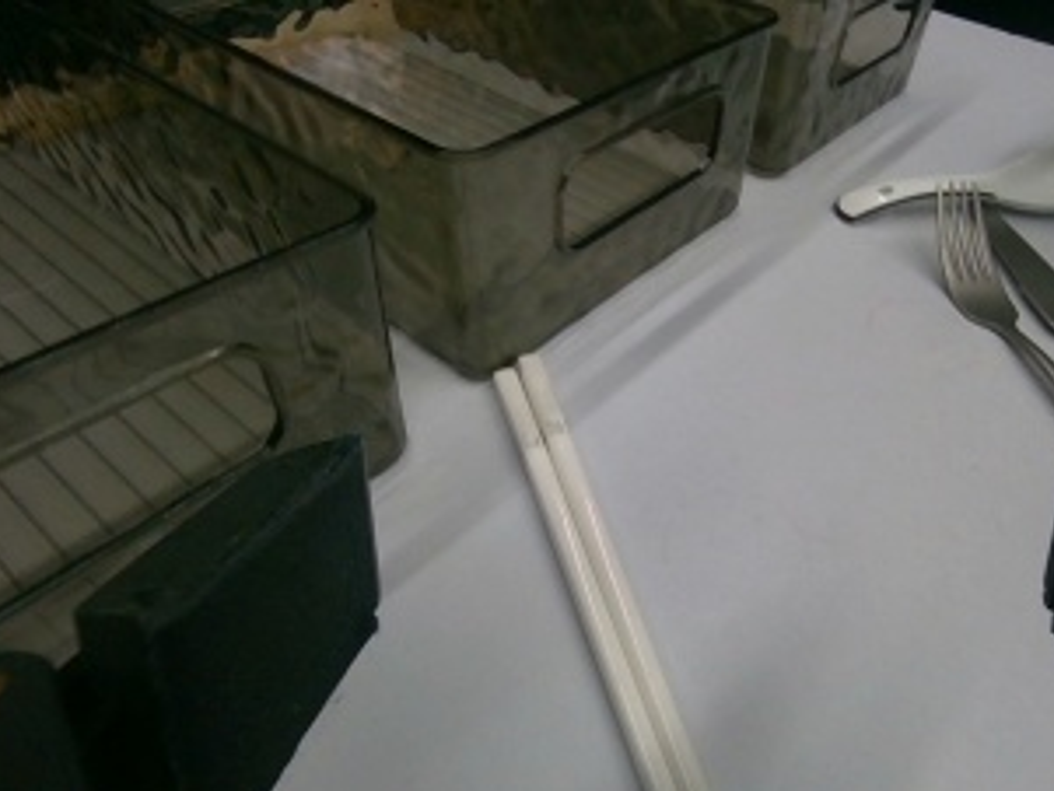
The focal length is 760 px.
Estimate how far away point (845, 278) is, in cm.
28.9
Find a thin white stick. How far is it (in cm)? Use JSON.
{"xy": [600, 554], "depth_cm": 19.6}
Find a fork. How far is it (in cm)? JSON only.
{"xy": [971, 274], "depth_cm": 29.1}
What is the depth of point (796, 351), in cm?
25.8
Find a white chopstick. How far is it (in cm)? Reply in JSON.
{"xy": [667, 764], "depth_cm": 16.3}
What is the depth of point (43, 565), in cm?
17.9
